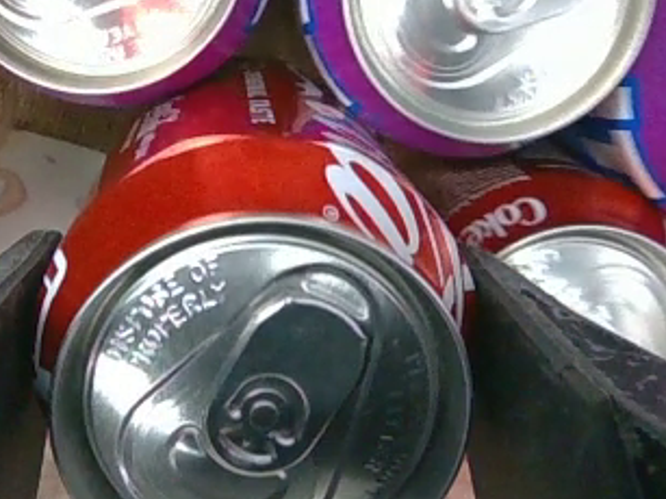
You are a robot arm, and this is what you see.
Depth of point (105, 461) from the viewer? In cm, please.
10.3 cm
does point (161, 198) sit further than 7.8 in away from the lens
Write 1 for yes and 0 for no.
0
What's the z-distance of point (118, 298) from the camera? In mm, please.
98 mm
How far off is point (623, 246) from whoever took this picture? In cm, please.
16.8 cm
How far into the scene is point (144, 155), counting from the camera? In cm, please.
12.6 cm
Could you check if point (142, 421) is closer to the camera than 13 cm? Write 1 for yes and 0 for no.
1
